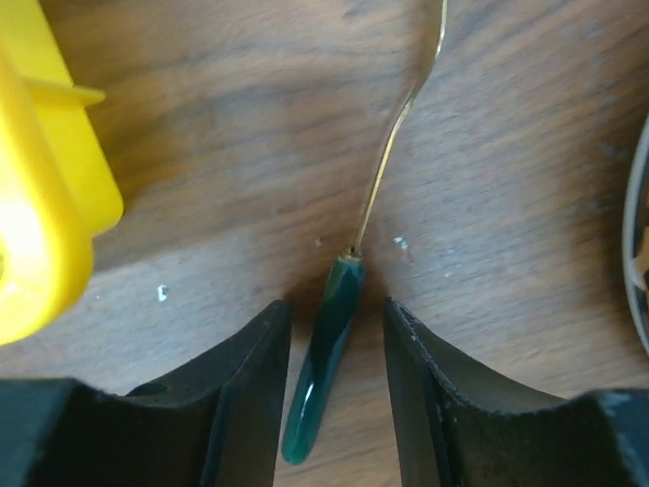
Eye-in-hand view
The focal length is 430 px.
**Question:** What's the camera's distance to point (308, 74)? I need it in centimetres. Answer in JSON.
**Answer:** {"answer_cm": 13.6}

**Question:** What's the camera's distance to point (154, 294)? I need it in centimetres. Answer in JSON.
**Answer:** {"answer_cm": 15.4}

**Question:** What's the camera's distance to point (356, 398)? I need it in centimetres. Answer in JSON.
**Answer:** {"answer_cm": 16.3}

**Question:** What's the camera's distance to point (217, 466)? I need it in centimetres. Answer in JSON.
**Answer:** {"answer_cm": 6.4}

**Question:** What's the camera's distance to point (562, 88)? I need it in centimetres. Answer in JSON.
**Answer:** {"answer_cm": 13.6}

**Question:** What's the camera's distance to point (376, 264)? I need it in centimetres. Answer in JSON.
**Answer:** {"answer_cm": 15.0}

